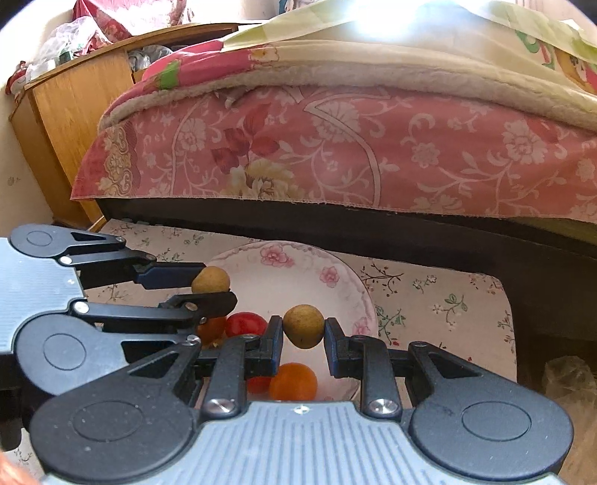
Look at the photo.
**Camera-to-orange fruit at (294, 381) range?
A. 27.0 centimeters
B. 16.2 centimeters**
B

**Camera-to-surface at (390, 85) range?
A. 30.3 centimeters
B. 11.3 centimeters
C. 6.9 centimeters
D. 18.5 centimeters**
D

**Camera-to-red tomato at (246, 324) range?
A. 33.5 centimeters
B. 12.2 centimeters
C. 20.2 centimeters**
C

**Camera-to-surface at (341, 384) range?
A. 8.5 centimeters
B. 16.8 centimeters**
B

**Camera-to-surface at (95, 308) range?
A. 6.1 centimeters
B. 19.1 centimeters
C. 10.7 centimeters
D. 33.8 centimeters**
C

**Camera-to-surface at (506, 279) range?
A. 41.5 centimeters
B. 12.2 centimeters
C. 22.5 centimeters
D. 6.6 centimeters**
C

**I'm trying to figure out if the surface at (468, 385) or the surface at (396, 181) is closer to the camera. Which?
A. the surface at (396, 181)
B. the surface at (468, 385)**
B

